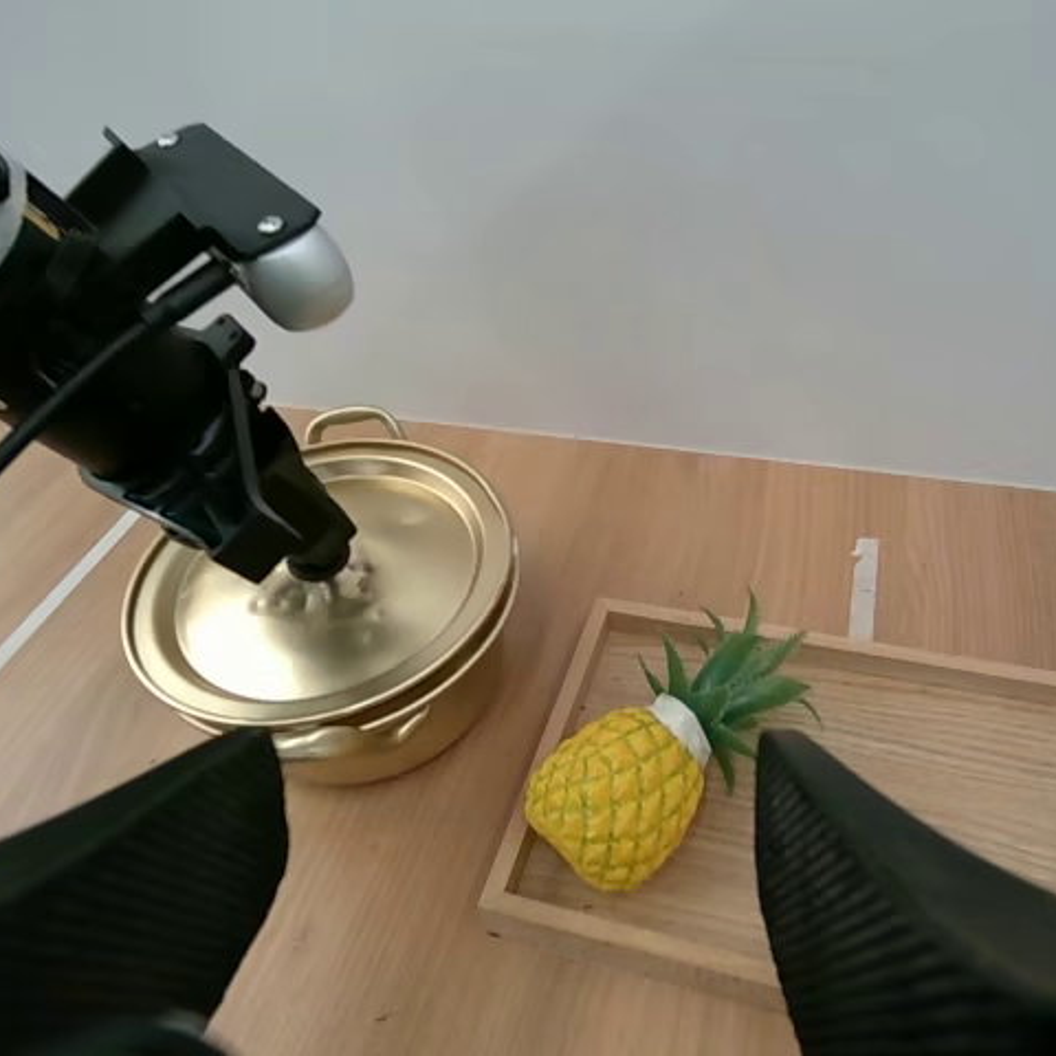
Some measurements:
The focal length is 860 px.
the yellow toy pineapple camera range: 12.2 inches.
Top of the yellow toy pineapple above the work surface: 2.7 inches.
